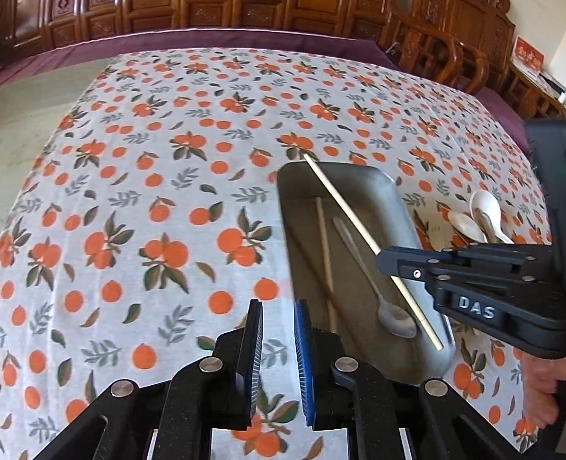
What's the spatial distance between the spot at pixel (432, 253) and the spot at pixel (206, 221)? Report lengths in centimeters. -> 20.8
Work out how far the spot at pixel (432, 253) is from the camera's viewpoint. Report lengths in centimeters. -> 18.1
distance camera the spot at pixel (370, 137)
Report lengths in centimeters. -> 41.3
What's the spatial distance between the spot at pixel (174, 181) and the spot at pixel (409, 149)? Report lengths in centimeters. -> 34.6
Is the spot at pixel (174, 181) at less than 16 centimeters from the camera? Return a boolean. -> False
I want to know how far the spot at pixel (511, 182) is from the spot at pixel (334, 142). Report lengths in centimeters. -> 38.4
Depth difference? the spot at pixel (511, 182) vs. the spot at pixel (206, 221). Report lengths in centimeters. -> 15.6
